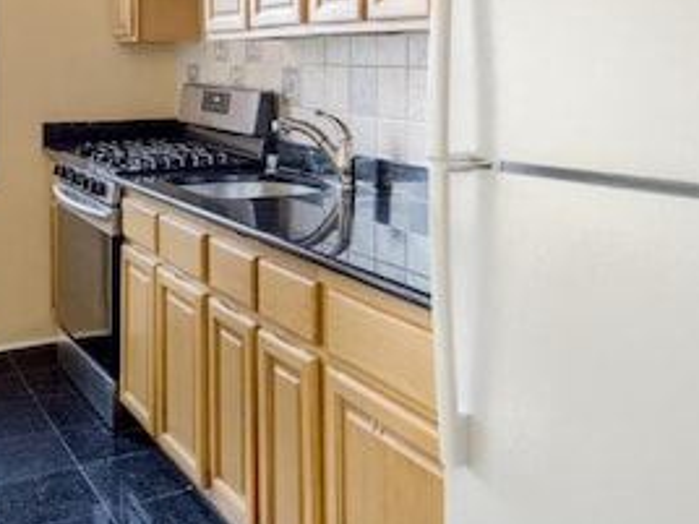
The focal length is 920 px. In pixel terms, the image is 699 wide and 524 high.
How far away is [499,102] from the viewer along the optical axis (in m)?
1.20

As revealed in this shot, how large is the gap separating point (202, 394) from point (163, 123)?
2.04m

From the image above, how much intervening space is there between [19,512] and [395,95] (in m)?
1.59

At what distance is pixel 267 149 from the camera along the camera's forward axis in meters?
3.38

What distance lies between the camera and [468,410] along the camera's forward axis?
1.32 meters

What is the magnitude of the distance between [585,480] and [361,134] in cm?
194

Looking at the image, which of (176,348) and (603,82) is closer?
(603,82)

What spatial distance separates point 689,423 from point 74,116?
11.7 ft

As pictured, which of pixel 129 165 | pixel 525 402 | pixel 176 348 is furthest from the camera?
pixel 129 165

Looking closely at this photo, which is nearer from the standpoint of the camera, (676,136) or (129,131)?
(676,136)

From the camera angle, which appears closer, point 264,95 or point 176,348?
point 176,348

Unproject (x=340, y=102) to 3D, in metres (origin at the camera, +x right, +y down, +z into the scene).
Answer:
(-0.03, -0.53, 3.04)

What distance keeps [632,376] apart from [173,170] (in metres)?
2.42

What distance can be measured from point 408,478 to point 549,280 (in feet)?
2.13

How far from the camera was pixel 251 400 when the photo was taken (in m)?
2.25

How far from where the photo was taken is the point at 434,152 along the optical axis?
129 cm

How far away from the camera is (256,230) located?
2.11m

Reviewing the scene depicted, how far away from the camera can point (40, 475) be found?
2.94 meters

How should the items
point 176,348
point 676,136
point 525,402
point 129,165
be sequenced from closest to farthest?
point 676,136
point 525,402
point 176,348
point 129,165

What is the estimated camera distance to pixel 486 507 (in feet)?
4.32

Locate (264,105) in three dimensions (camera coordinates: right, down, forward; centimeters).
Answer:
(-31, -58, 338)

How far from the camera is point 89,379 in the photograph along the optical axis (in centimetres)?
346

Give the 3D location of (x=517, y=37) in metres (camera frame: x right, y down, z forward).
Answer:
(0.22, -0.29, 1.15)
